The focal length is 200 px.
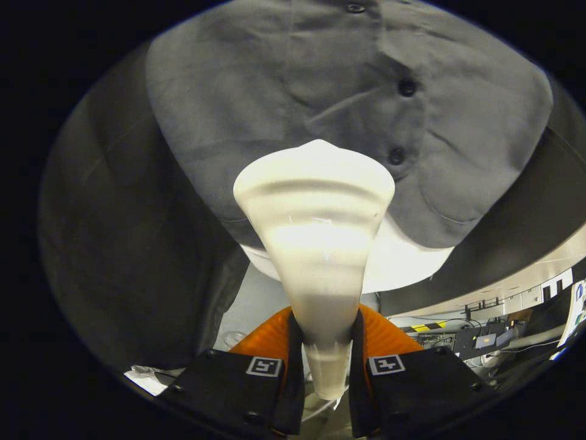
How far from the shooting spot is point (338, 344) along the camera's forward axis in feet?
0.335

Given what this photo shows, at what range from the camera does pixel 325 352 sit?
0.102 metres

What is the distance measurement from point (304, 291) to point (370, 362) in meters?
0.063

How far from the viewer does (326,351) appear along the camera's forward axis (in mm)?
102

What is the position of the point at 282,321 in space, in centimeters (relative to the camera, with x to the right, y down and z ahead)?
(-1.0, 7.9, 11.8)

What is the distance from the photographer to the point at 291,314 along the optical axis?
0.125 m

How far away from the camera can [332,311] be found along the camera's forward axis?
0.347 feet

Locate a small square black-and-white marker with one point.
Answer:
(264,366)

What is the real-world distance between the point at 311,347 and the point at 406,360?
2.77 inches

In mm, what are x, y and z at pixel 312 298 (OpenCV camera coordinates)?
(10, 54, 109)

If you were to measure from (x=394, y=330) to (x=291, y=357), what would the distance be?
0.210 ft

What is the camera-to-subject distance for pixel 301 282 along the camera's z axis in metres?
0.113

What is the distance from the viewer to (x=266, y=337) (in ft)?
0.316

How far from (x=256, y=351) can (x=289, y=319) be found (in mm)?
42

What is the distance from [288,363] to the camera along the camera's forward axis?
0.070 meters
